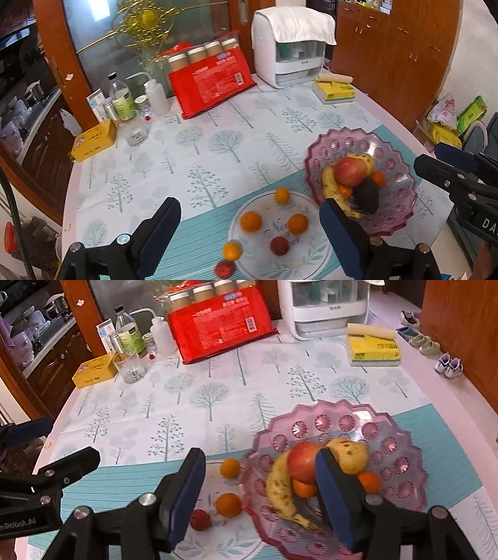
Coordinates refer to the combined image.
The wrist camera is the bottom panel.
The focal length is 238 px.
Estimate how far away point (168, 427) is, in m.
0.498
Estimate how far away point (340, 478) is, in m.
0.090
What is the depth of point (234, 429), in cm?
47.2
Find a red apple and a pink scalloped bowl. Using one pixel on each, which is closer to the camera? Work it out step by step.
Red apple: pixel (304, 459), depth ≈ 29.7 cm
Pink scalloped bowl: pixel (341, 426), depth ≈ 39.5 cm
Comparison: 29.7 < 39.5
Closer: red apple
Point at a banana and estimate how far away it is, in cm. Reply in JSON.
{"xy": [280, 490], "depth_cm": 30.4}
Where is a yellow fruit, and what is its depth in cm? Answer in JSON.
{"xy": [350, 454], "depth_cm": 31.4}
